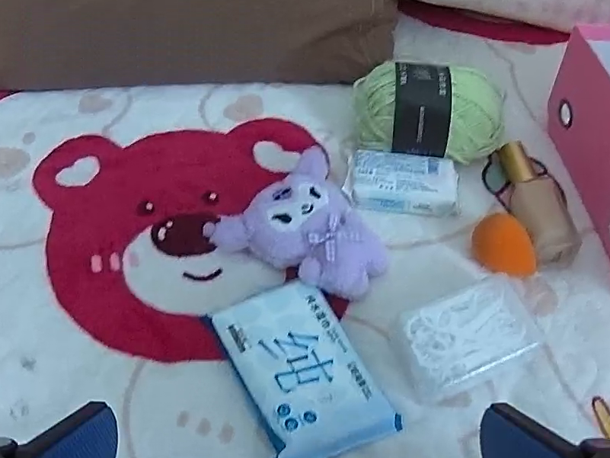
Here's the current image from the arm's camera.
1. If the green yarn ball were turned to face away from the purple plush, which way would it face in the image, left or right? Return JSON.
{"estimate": "right"}
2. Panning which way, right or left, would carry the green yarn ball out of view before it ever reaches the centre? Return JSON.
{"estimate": "left"}
